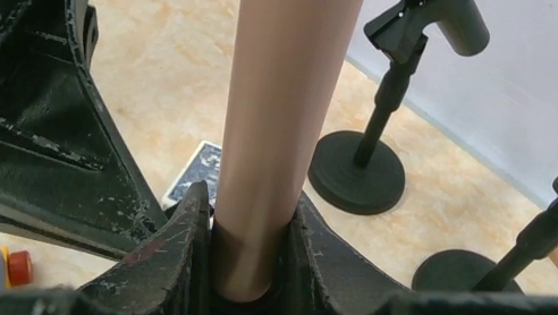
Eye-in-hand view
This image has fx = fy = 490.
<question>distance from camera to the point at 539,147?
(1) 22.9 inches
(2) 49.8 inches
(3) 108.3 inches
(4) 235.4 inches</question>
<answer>1</answer>
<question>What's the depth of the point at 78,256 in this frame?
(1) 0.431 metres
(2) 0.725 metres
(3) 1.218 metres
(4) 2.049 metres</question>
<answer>1</answer>
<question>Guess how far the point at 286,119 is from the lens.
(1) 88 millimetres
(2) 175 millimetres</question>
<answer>1</answer>
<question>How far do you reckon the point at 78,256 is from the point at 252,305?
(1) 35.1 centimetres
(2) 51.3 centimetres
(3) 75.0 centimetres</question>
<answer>1</answer>
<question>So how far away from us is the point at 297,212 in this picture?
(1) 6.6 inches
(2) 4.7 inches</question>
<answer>2</answer>
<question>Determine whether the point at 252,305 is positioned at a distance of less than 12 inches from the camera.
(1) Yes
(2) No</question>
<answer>1</answer>
